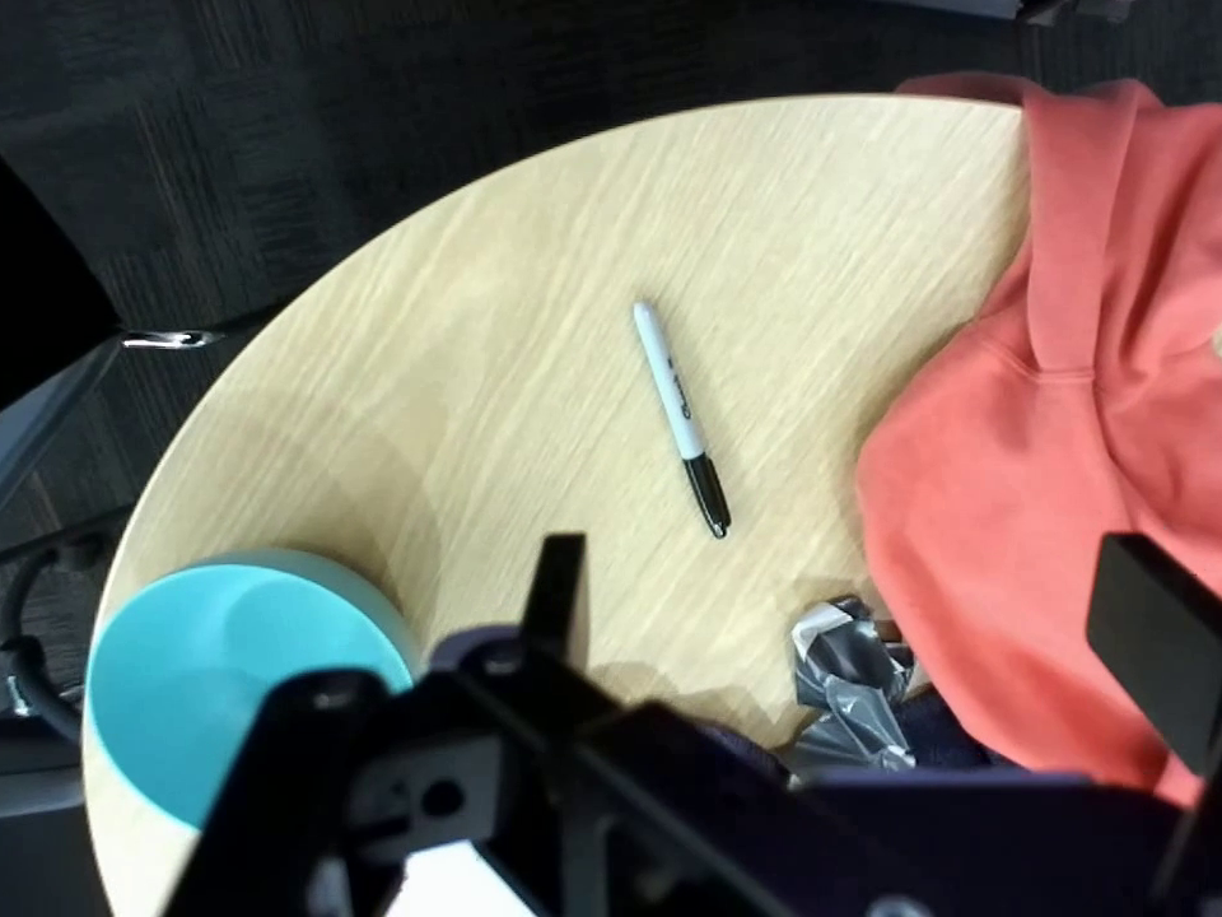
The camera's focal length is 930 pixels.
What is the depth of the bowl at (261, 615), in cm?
49.7
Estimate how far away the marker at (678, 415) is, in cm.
49.7
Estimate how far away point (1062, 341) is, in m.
0.454
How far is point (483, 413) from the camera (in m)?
0.491
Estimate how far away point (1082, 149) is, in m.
0.451
